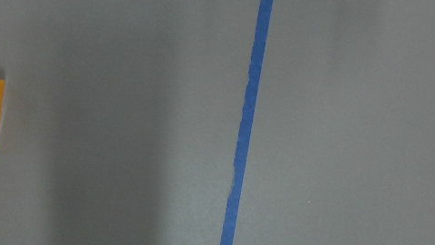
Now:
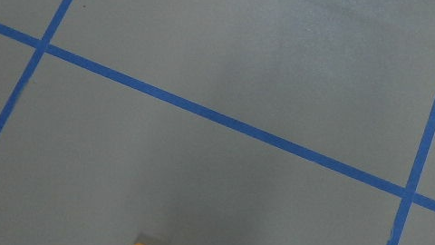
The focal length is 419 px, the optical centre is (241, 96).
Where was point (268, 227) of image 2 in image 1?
[117, 19]
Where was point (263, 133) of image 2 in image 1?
out of view
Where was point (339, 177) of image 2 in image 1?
out of view
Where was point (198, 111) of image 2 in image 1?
out of view
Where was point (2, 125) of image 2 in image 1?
out of view
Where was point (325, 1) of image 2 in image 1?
out of view
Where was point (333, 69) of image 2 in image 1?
out of view
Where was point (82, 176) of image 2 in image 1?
out of view
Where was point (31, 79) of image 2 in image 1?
out of view
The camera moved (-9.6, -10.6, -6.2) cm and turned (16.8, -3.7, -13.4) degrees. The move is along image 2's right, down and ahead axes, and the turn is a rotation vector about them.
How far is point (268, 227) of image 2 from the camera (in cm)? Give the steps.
Same point in image 1: (117, 19)
Lens distortion: small
With the camera's turn undone = (117, 19) rotated by (-16.8, 3.7, 13.4) degrees = (154, 119)
Shift in x = 154 - 268 = -114 px
Pixels from centre = 154 - 241 = -87 px
Depth = (focal length * move right - pixels from centre * move ahead) / shift = (419 * (-9.6) - (-87) * (-6.2)) / (-114) = (-4022.4 - 539.4) / (-114) = -4561.8 / (-114) = 40.0 cm
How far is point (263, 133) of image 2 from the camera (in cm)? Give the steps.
Same point in image 1: out of view, so can't triangulate
Estimated depth: about 41.9 cm
